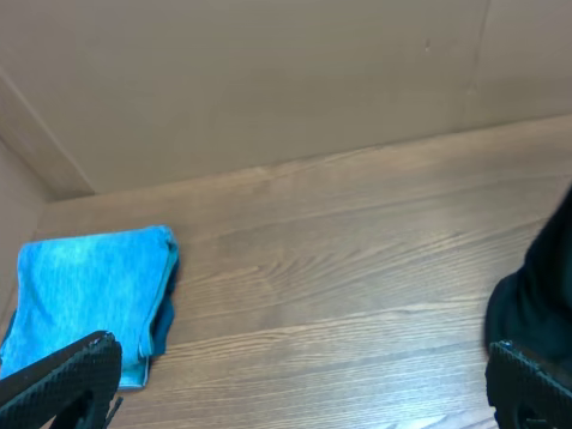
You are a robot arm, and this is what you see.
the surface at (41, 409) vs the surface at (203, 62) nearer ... The surface at (41, 409).
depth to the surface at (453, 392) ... 21 in.
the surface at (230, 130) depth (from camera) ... 31 in.
